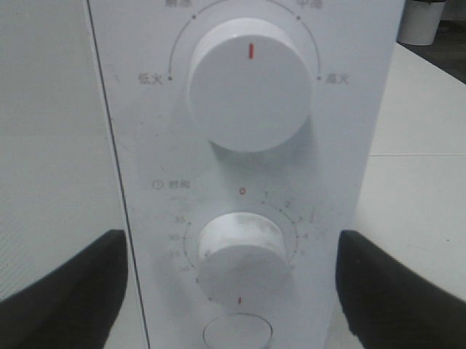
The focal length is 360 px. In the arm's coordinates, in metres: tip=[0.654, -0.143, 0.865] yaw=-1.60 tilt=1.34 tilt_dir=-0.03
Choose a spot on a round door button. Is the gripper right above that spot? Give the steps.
Round door button: at (238, 334)
Where the gripper would land: below the image
Gap right in the image ≈ 0.007 m
Gap up in the image ≈ 0.024 m
Image right, in the arm's axes = (cos(yaw), sin(yaw)) = (cos(-1.60), sin(-1.60)) = (-0.029, -1.000)
Image up, in the arm's axes = (-sin(yaw), cos(yaw)) = (1.000, -0.029)
Move = gap right * image right + gap up * image up = 0.007 * (-0.029, -1.000) + 0.024 * (1.000, -0.029) = (0.024, -0.008) m
Goal = tip + move = (0.654, -0.143) + (0.024, -0.008) = (0.678, -0.151) m
Length of the move = sqrt(0.024^2 + (-0.008)^2) = 0.025 m
Lined up (within 0.02 m)? 0.025 >= 0.02, so no
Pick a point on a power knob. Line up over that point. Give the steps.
Power knob: at (249, 86)
Where the gripper would land: below the image
Gap right in the image ≈ 0.002 m
Gap up in the image ≈ 0.015 m
Image right, in the arm's axes = (cos(yaw), sin(yaw)) = (cos(-1.60), sin(-1.60)) = (-0.029, -1.000)
Image up, in the arm's axes = (-sin(yaw), cos(yaw)) = (1.000, -0.029)
Move = gap right * image right + gap up * image up = 0.002 * (-0.029, -1.000) + 0.015 * (1.000, -0.029) = (0.015, -0.002) m
Goal = tip + move = (0.654, -0.143) + (0.015, -0.002) = (0.669, -0.145) m
Length of the move = sqrt(0.015^2 + (-0.002)^2) = 0.015 m
Lined up to begin with (within 0.02 m)? 0.015 < 0.02, so yes
